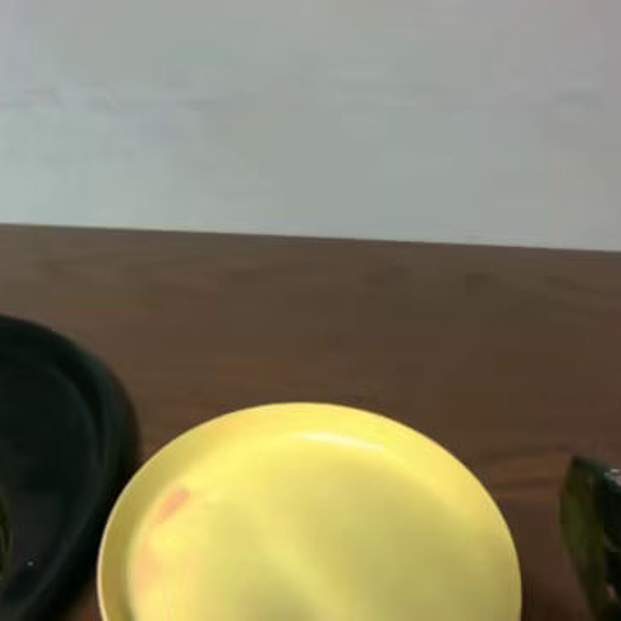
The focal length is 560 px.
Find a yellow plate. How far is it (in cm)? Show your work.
Location: (301, 516)
Edges: (112, 512), (497, 512)
Size in pixels = 497 - 112 = 385 px
Real size ≈ 18.8 cm
Depth = focal length × real size / size in pixels = 560 × 18.8 / 385 = 27.3 cm
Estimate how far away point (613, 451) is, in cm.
33.7
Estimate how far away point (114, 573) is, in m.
0.26
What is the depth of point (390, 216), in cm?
60.0
